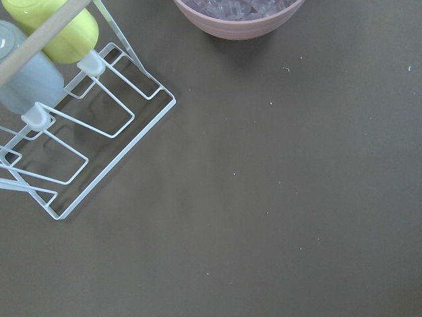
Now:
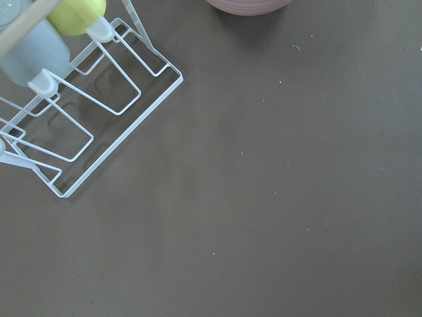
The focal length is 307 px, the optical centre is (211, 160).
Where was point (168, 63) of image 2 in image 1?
[161, 86]
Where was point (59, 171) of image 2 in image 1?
[54, 194]
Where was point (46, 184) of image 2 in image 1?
[42, 207]
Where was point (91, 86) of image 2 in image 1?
[86, 109]
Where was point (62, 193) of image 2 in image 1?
[58, 215]
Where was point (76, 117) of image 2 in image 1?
[71, 140]
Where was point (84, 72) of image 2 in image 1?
[78, 96]
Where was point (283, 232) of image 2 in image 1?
[276, 252]
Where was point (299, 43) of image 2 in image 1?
[288, 65]
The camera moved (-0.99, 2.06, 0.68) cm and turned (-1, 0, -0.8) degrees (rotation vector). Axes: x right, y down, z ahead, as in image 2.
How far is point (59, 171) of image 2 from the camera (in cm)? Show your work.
Match in image 1: (54, 194)
Lens distortion: small
Corrected for the turn = (54, 194) rotated by (1, 0, 0.8) degrees = (54, 186)
Disparity in y = 186 - 171 = 15 px
Pixels from centre = 186 - 160 = 26 px
Depth = (focal length · move down - pixels from centre · move ahead) / disparity = (307 · 2.06 - 26 · 0.68) / 15 = (632.42 - 17.68) / 15 = 614.74 / 15 = 41.0 cm
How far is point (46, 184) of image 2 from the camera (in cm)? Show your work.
Match in image 1: (42, 207)
Lens distortion: small
Corrected for the turn = (42, 207) rotated by (1, 0, 0.8) degrees = (42, 199)
Disparity in y = 199 - 184 = 15 px
Pixels from centre = 199 - 160 = 39 px
Depth = (focal length · move down - pixels from centre · move ahead) / disparity = (307 · 2.06 - 39 · 0.68) / 15 = (632.42 - 26.52) / 15 = 605.9 / 15 = 40.4 cm
